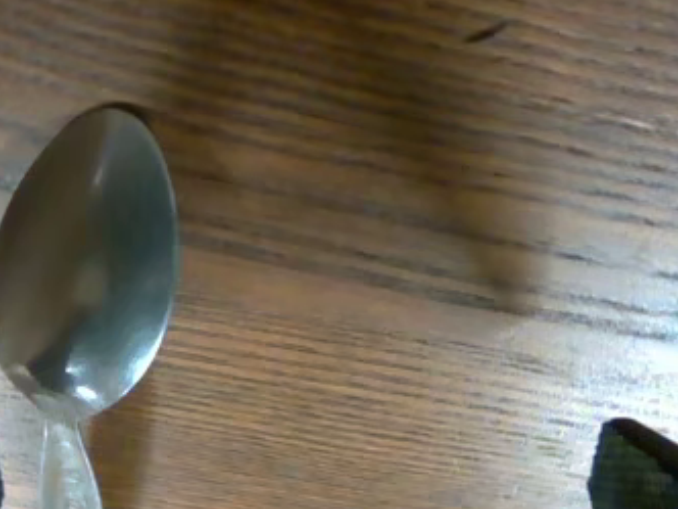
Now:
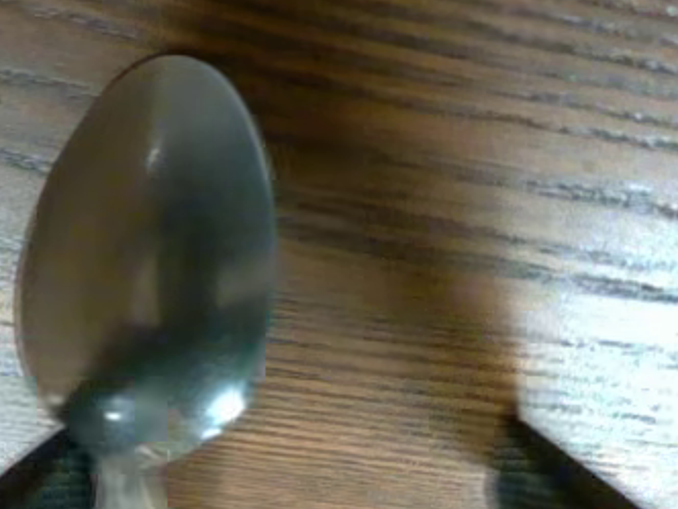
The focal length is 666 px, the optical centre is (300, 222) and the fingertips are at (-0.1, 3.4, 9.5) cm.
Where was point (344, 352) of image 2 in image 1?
[246, 341]
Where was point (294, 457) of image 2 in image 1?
[210, 431]
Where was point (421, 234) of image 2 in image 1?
[301, 248]
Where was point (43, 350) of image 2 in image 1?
[8, 327]
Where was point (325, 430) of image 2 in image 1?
[235, 409]
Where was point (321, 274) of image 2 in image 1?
[226, 278]
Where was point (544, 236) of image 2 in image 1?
[395, 254]
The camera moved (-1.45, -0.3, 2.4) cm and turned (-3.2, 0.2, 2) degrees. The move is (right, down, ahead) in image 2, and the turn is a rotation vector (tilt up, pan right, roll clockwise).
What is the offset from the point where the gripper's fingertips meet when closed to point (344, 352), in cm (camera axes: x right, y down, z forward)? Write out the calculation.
In image 1: (246, 341)
Lens distortion: small
Corrected for the turn = (246, 341) rotated by (3.2, -0.2, -2) degrees = (248, 305)
Shift in x = 248 - 344 = -96 px
Pixels from centre = 248 - 300 = -52 px
Depth = (focal length * move right - pixels from centre * move ahead) / shift = (666 * (-1.45) - (-52) * 2.4) / (-96) = (-965.7 - (-124.8)) / (-96) = -840.9 / (-96) = 8.8 cm
Right of the camera = (x - centre x) * depth / focal length = (344 - 300) * 8.8 / 666 = 0.6 cm
Down from the camera = (y - centre y) * depth / focal length = (352 - 222) * 8.8 / 666 = 1.7 cm
Offset = (right, down, depth) - fingertips = (0.6, 1.7, 8.8) - (-0.1, 3.4, 9.5) = (0.7, -1.7, -0.7) cm
Would closing now pinch that exact spot? no
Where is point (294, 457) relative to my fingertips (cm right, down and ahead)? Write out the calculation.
In image 1: (210, 431)
Lens distortion: small
Corrected for the turn = (210, 431) rotated by (3.2, -0.2, -2) degrees = (216, 394)
Shift in x = 216 - 294 = -78 px
Pixels from centre = 216 - 300 = -84 px
Depth = (focal length * move right - pixels from centre * move ahead) / shift = (666 * (-1.45) - (-84) * 2.4) / (-78) = (-965.7 - (-201.6)) / (-78) = -764.1 / (-78) = 9.8 cm
Right of the camera = (x - centre x) * depth / focal length = (294 - 300) * 9.8 / 666 = -0.1 cm
Down from the camera = (y - centre y) * depth / focal length = (457 - 222) * 9.8 / 666 = 3.5 cm
Offset = (right, down, depth) - fingertips = (-0.1, 3.5, 9.8) - (-0.1, 3.4, 9.5) = (0.0, 0.1, 0.3) cm
Would closing now pinch that exact spot? yes
